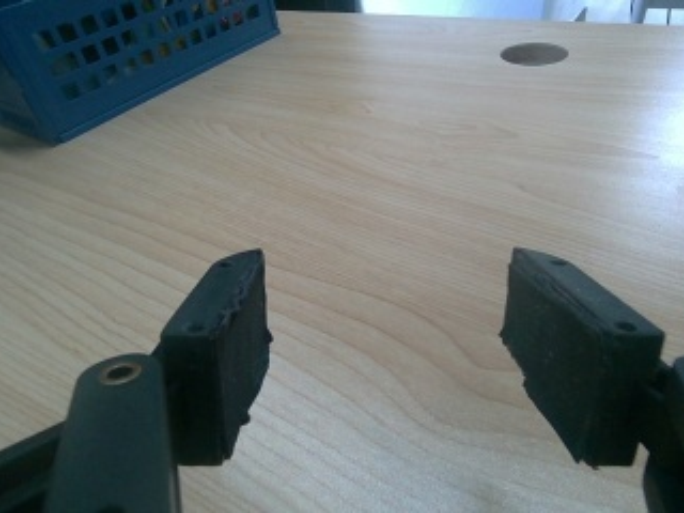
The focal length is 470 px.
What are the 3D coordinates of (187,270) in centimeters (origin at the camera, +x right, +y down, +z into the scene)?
(-7.3, 0.7, 21.9)

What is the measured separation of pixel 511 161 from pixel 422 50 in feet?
0.638

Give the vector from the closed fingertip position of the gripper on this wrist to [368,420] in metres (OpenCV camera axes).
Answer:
(-0.001, 0.047, 0.038)

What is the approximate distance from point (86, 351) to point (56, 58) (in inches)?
9.74

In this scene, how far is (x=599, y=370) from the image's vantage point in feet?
0.230

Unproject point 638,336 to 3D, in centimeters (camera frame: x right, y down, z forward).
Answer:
(4.4, 1.2, 6.7)

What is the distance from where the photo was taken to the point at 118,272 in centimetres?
22.5

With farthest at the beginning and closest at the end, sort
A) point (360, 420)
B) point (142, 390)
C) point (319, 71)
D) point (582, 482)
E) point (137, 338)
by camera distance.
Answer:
1. point (319, 71)
2. point (137, 338)
3. point (360, 420)
4. point (582, 482)
5. point (142, 390)

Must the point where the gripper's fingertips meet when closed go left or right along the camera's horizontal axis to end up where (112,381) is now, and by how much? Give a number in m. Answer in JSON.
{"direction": "left", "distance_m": 0.043}

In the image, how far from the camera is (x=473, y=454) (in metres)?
0.138

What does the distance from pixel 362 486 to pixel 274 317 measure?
77 mm

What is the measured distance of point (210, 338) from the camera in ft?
0.224

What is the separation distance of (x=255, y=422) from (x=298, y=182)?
5.73 inches

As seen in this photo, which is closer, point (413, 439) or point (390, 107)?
point (413, 439)

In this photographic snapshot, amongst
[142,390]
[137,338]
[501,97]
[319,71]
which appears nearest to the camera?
[142,390]

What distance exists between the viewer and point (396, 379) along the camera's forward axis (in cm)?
16.0

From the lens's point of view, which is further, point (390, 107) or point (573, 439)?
point (390, 107)

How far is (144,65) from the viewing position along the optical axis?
1.257 ft

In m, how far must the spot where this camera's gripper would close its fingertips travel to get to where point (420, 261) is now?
0.094

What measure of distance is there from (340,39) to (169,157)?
23.3 cm

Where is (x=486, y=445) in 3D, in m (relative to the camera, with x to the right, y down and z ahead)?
(0.044, 0.057, 0.139)

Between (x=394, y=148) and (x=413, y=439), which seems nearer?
(x=413, y=439)

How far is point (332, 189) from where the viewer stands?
25.4cm

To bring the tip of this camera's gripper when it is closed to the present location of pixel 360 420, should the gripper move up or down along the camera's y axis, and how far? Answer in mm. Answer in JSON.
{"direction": "down", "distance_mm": 47}

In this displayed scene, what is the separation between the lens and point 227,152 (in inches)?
11.93

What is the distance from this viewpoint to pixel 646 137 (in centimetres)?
25.3

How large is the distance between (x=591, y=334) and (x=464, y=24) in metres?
0.441
